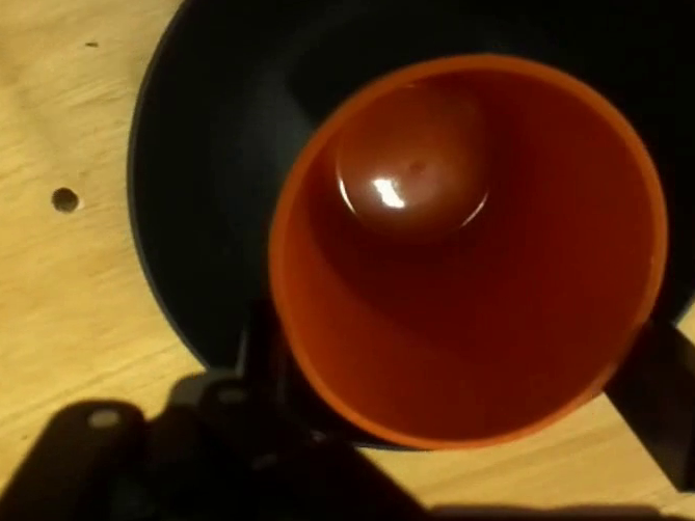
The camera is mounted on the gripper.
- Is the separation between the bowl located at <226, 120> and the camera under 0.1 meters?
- nope
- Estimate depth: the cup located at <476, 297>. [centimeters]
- 20.2 centimeters
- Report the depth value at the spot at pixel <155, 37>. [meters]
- 0.251 meters
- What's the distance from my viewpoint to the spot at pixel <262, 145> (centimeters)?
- 25.4 centimeters
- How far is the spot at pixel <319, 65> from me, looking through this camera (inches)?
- 9.9 inches
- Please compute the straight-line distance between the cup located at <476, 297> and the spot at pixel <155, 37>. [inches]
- 5.4 inches
